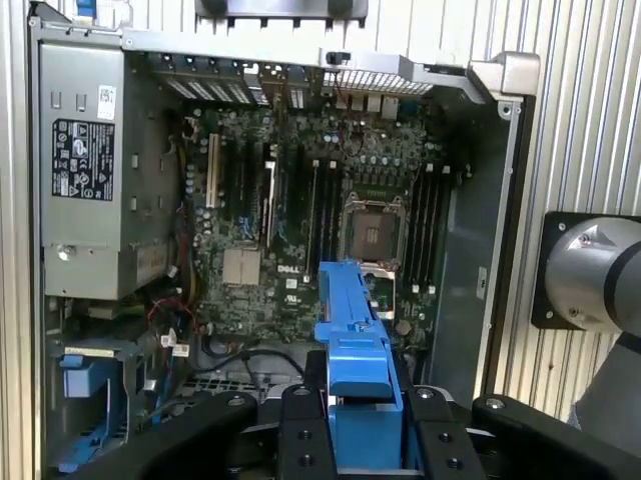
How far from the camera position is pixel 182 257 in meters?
0.420

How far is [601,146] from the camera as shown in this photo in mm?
521

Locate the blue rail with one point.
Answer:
(351,331)

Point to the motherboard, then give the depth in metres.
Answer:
(301, 221), 0.493 metres

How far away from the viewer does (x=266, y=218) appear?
1.371 ft

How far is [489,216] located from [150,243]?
34.1 cm

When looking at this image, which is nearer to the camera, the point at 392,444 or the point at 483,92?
the point at 392,444

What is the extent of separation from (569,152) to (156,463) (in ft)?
1.949

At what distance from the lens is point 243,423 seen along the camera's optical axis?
0.356 feet

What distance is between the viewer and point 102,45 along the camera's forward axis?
12.49 inches

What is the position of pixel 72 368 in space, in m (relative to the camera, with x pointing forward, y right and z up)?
(0.360, -0.227, -0.113)

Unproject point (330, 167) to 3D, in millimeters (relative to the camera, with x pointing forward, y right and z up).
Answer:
(481, 12, 95)

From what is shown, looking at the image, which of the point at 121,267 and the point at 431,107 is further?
the point at 431,107

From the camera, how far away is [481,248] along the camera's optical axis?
39.6cm

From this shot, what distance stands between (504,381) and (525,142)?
1.189 ft

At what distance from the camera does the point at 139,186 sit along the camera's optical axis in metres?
0.373

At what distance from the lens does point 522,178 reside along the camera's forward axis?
357mm

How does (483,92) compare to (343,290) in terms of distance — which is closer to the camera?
(343,290)

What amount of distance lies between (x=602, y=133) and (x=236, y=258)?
19.87 inches
